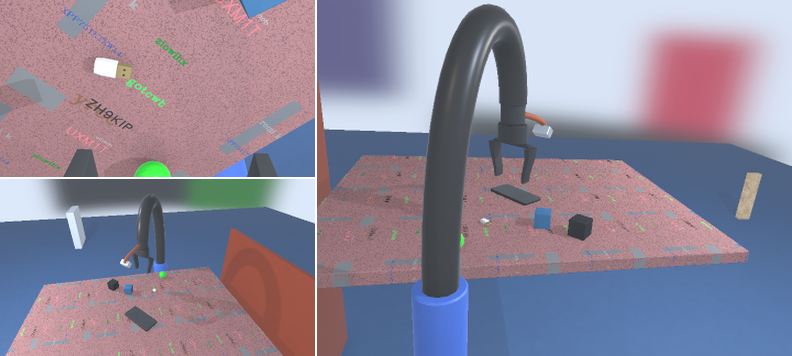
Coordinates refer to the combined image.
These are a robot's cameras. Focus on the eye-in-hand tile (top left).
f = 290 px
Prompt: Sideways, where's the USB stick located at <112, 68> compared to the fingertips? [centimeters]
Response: Estimate: 5 centimeters to the left.

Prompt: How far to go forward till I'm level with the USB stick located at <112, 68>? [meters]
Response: The USB stick located at <112, 68>: 0.11 meters.

